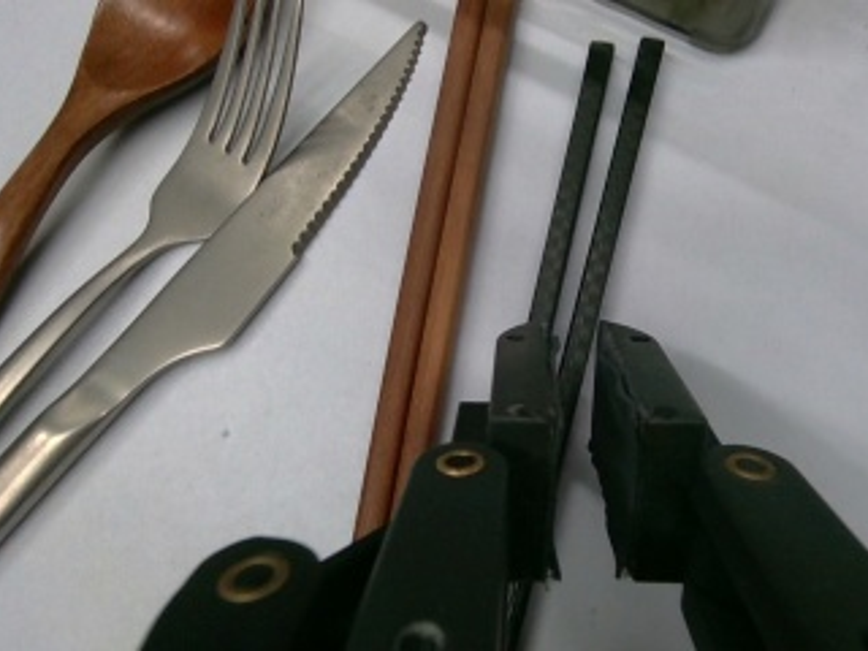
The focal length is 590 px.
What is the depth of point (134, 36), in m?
0.14
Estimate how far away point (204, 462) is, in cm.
12.1
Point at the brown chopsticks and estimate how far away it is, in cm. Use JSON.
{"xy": [446, 204], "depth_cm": 13.5}
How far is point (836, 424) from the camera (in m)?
0.12
